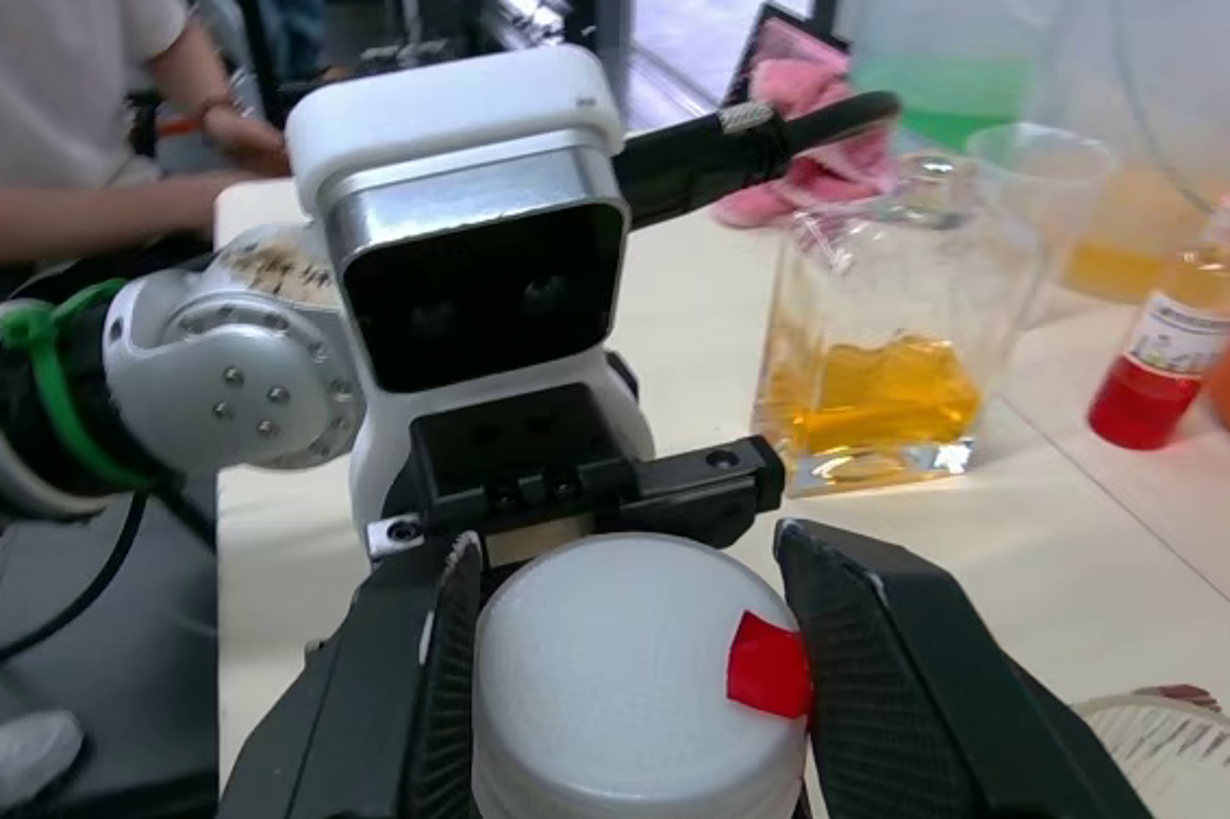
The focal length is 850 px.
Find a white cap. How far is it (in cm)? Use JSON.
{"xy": [639, 794], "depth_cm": 8.2}
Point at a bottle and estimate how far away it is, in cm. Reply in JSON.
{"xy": [1194, 311], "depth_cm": 37.1}
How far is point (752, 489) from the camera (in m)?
0.142
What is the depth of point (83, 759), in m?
1.011
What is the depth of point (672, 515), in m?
0.142
